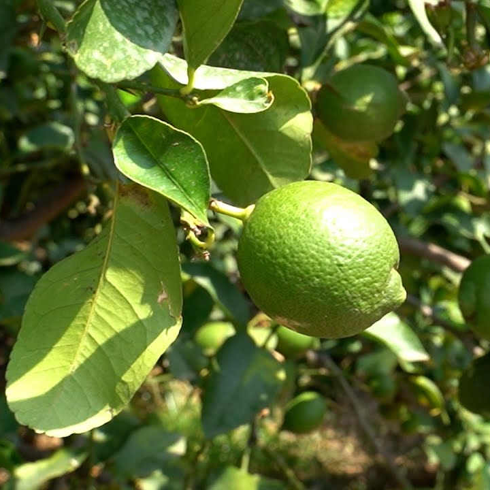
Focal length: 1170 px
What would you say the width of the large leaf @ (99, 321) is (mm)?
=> around 55mm
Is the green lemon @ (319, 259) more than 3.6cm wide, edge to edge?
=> yes
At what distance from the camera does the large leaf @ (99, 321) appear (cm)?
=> around 46cm
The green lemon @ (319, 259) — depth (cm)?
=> around 45cm
